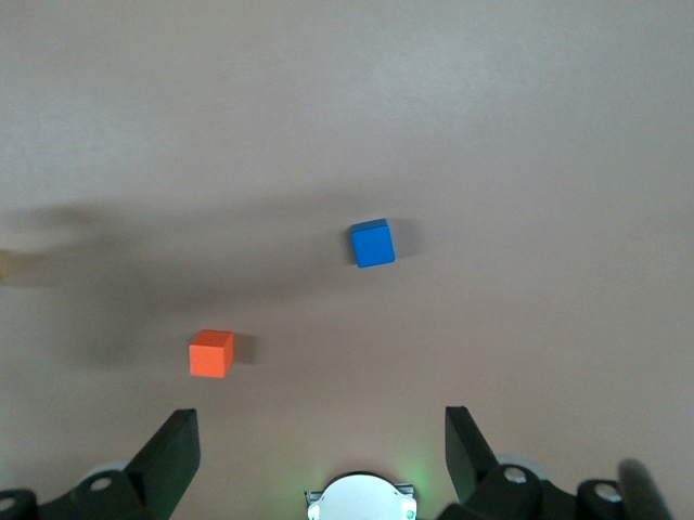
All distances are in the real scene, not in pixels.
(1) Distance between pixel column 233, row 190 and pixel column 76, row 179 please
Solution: About 0.22 meters
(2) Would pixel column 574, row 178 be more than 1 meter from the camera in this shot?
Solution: Nope
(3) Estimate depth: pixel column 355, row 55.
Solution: About 0.52 meters
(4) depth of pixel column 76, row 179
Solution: About 0.58 meters
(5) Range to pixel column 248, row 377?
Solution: About 0.66 meters
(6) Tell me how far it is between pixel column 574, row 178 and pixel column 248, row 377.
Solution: About 0.55 meters
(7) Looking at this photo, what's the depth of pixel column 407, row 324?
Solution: About 0.63 meters
